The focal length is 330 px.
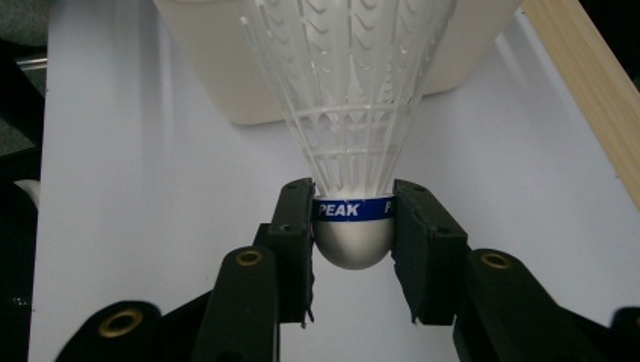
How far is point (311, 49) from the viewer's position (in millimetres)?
67

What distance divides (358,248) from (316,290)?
189 millimetres

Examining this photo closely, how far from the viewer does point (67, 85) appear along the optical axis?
32.0 centimetres

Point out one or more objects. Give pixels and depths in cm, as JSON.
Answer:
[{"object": "white bin", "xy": [227, 68], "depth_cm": 21.9}, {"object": "white plastic shuttlecock", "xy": [352, 136], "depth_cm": 7.4}]

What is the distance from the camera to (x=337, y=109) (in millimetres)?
71

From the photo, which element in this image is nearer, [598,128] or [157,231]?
[157,231]

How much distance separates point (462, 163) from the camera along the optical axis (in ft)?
0.978

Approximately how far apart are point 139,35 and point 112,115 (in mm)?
97

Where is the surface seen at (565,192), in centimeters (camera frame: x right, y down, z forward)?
(22.0, 1.0, 29.1)

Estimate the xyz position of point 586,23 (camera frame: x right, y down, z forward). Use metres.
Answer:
(0.320, -0.189, 0.391)

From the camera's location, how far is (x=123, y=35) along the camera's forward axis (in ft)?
1.120

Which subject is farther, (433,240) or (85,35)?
(85,35)

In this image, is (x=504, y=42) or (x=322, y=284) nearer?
(x=322, y=284)

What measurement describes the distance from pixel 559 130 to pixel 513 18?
0.458ft

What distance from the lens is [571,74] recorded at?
1.194 feet

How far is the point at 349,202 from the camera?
0.080 m

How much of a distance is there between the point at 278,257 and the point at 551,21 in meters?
0.472

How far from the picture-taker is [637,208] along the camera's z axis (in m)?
0.289
